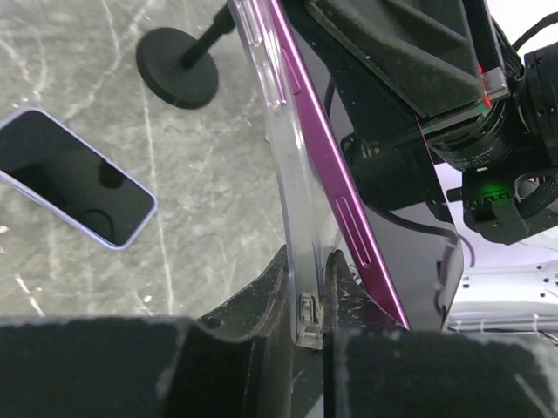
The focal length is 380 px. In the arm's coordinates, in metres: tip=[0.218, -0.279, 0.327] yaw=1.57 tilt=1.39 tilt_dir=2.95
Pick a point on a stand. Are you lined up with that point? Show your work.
Stand: at (176, 65)
Where the gripper would land, going straight down: (76, 320)
Error right in the image ≈ 0.027 m
Error up in the image ≈ 0.319 m
Image right, in the arm's axes = (cos(yaw), sin(yaw)) = (cos(1.57), sin(1.57)) = (0.001, 1.000)
Image up, in the arm's axes = (-sin(yaw), cos(yaw)) = (-1.000, 0.001)
Move = error right × image right + error up × image up = 0.027 × (0.001, 1.000) + 0.319 × (-1.000, 0.001) = (-0.319, 0.027) m
Target = tip + move = (0.218, -0.279) + (-0.319, 0.027) = (-0.101, -0.252) m
Distance to move = √((-0.319)² + 0.027²) = 0.320 m
Lined up (within 0.02 m)? 0.320 ≥ 0.02, so no
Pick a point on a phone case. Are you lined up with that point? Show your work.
Phone case: at (23, 111)
Where the gripper would land, going straight down: (76, 320)
Error right in the image ≈ -0.095 m
Error up in the image ≈ 0.184 m
Image right, in the arm's axes = (cos(yaw), sin(yaw)) = (cos(1.57), sin(1.57)) = (0.001, 1.000)
Image up, in the arm's axes = (-sin(yaw), cos(yaw)) = (-1.000, 0.001)
Move = error right × image right + error up × image up = -0.095 × (0.001, 1.000) + 0.184 × (-1.000, 0.001) = (-0.184, -0.095) m
Target = tip + move = (0.218, -0.279) + (-0.184, -0.095) = (0.034, -0.374) m
Distance to move = √((-0.184)² + (-0.095)²) = 0.207 m
Lined up (within 0.02 m)? 0.207 ≥ 0.02, so no
